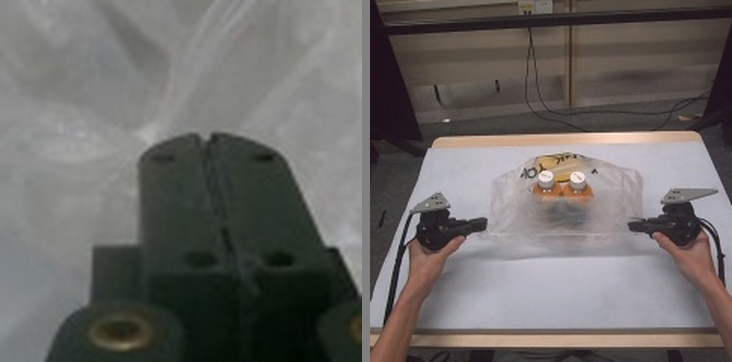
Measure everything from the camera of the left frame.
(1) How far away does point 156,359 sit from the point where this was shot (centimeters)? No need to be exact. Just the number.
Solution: 7
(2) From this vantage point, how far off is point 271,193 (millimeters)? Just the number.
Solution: 95
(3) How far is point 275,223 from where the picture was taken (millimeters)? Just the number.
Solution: 89
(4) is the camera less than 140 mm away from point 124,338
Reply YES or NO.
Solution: YES
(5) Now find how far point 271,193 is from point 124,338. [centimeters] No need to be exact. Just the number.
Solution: 3
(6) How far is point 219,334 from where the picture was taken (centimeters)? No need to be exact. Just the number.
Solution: 8
